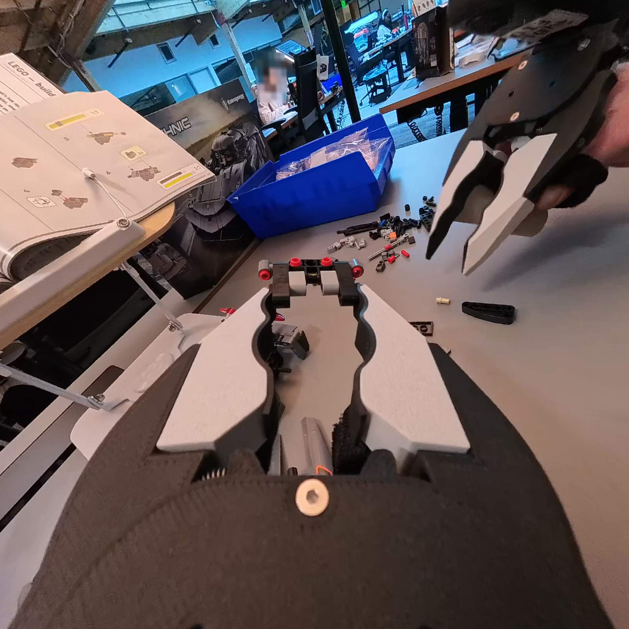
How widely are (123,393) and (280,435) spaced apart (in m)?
0.268

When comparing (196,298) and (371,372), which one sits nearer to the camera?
(371,372)

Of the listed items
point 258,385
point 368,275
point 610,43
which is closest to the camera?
point 258,385

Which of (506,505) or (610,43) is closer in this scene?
(506,505)

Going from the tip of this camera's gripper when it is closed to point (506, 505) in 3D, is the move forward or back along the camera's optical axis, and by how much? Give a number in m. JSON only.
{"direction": "back", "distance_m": 0.100}

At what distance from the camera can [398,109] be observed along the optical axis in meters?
1.508

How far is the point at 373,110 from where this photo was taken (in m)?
4.253

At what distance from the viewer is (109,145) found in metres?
0.320

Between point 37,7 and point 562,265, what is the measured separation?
670.6cm

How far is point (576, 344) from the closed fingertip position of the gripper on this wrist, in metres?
0.196

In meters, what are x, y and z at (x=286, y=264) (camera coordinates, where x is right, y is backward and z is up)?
(-0.014, -0.136, 0.026)

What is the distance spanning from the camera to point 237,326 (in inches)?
3.96

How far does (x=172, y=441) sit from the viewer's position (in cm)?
6.2

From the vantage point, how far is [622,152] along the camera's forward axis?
180 millimetres

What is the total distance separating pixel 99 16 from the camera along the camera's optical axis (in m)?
4.141

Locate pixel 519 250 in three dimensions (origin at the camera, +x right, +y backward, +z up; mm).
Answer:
(212, -272, 66)

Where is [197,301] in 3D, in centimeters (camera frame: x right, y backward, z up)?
(-21.9, -49.2, 2.4)

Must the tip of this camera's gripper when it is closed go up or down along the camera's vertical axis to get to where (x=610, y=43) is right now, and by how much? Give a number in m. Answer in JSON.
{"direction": "up", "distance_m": 0.144}

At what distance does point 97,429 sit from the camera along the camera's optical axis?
0.336 meters

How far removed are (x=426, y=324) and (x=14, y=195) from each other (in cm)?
40.6

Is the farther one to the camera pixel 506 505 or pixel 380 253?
pixel 380 253

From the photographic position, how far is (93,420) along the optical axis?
0.353m

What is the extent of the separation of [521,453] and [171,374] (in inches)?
3.68

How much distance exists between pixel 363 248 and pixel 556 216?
21.6 cm

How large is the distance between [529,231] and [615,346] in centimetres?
10.0

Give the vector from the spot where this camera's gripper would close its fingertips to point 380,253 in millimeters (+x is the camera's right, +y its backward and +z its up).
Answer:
(90, -208, 67)

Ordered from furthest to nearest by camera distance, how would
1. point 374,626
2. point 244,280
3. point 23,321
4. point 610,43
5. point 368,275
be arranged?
point 244,280 > point 368,275 > point 23,321 > point 610,43 > point 374,626
